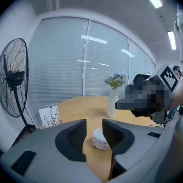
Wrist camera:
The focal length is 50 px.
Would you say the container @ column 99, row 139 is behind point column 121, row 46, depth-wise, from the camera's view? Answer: No.
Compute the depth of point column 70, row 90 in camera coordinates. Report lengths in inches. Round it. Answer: About 35 in.
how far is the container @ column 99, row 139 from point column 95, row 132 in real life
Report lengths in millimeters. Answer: About 32 mm.
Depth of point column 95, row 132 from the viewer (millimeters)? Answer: About 174 mm.
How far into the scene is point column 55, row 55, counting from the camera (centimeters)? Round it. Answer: About 70 cm.
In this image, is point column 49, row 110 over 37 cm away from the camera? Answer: No.
